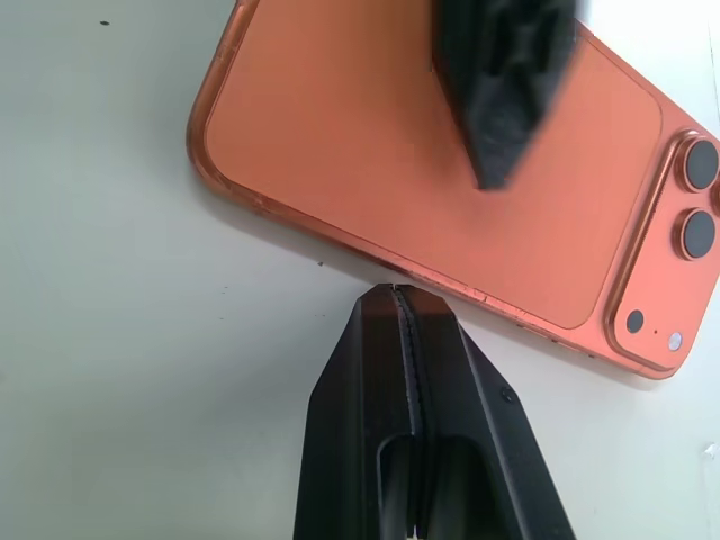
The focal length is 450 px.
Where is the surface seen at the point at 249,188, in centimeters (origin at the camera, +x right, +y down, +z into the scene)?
(-1.9, -1.5, 8.2)

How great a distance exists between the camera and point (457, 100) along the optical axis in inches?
3.43

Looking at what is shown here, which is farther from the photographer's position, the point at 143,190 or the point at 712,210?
the point at 712,210

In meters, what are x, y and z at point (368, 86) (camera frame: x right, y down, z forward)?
(0.003, -0.037, 0.090)

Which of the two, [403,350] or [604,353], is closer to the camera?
[403,350]

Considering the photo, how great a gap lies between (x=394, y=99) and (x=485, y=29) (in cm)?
2.1

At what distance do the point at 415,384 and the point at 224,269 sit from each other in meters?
0.048

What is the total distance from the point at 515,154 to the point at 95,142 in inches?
3.21

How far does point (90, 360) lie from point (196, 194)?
0.038 metres

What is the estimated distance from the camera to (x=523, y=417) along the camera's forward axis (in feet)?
0.204

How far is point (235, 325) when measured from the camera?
0.303 feet

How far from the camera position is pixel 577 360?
0.433 ft

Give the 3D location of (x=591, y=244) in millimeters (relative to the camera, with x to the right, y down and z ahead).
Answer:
(65, -7, 120)

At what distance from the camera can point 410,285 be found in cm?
9.7

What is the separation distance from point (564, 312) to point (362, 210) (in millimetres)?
65

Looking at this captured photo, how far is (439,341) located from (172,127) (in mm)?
65

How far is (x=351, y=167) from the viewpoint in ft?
0.292

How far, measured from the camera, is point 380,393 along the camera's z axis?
0.061 metres

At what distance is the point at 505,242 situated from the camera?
0.106 meters

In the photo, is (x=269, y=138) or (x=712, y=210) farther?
(x=712, y=210)

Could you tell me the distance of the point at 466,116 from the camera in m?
0.087
